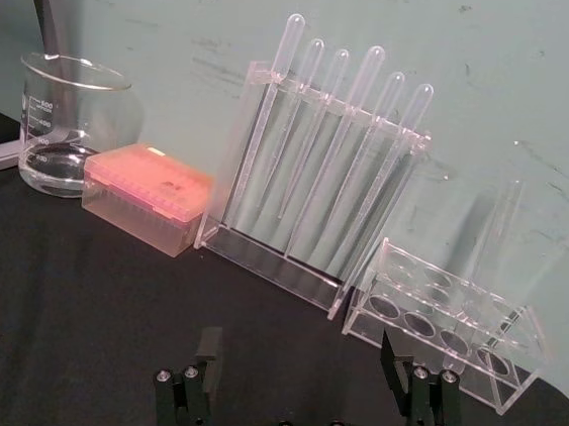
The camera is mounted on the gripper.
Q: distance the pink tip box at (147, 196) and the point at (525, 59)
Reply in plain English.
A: Close to 13.3 inches.
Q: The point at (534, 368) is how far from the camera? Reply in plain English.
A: Close to 14.5 inches.
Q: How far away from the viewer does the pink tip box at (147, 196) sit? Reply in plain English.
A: Somewhere near 14.1 inches.
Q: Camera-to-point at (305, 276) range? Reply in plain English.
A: Its depth is about 16.6 inches.
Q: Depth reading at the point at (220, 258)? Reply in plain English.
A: About 15.6 inches.
